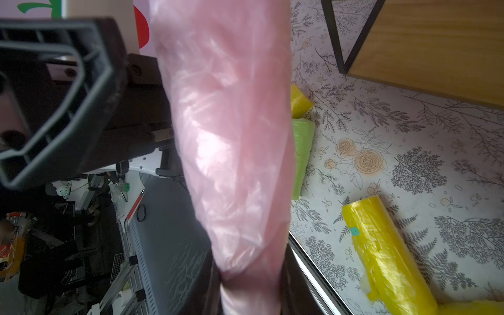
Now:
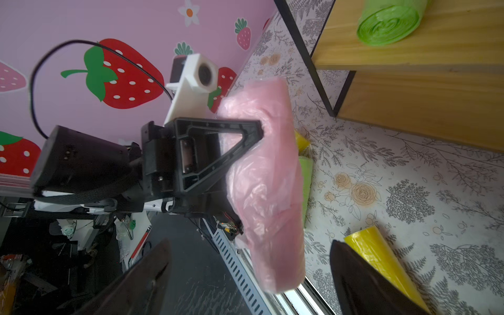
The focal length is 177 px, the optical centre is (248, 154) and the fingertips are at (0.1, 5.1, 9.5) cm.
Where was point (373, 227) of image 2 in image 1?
[375, 196]
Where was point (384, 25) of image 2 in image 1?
out of view
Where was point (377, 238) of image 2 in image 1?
[379, 208]
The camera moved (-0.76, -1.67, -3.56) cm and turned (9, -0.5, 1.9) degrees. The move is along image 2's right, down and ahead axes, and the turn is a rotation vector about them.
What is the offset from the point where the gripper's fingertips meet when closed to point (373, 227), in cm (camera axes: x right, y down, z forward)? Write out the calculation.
In image 1: (375, 196)
Lens distortion: small
With the camera's turn undone = (375, 196) rotated by (-9, 0.5, -1.9) degrees = (386, 223)
Disparity in x = 386 - 373 = 13 px
Pixels from centre = 386 - 248 = 138 px
Depth = (focal length * move right - pixels from centre * move ahead) / disparity = (177 * (-0.76) - 138 * (-3.56)) / 13 = (-134.52 - (-491.28)) / 13 = 356.76 / 13 = 27.4 cm
Right of the camera: about 19.4 cm
Down from the camera: about 10.5 cm
From the fingertips = (right, down, depth) - fingertips = (19.4, 10.5, 27.4) - (0.1, 5.1, 9.5) = (19.3, 5.4, 17.9) cm
Would the fingertips close on that exact spot? no
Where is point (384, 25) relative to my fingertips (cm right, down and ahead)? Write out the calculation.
In image 1: out of view, so can't triangulate
Estimated depth: about 18.0 cm
Right of the camera: about 13.9 cm
Down from the camera: about -12.3 cm
From the fingertips = (right, down, depth) - fingertips = (13.9, -12.3, 18.0) - (0.1, 5.1, 9.5) = (13.8, -17.4, 8.5) cm
Would the fingertips close on that exact spot? no
